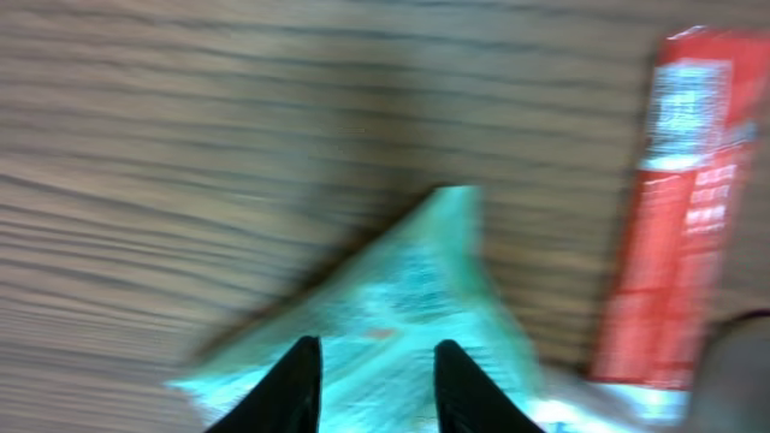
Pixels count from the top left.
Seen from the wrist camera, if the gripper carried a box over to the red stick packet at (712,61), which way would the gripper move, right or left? right
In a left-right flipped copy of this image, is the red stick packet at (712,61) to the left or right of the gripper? left
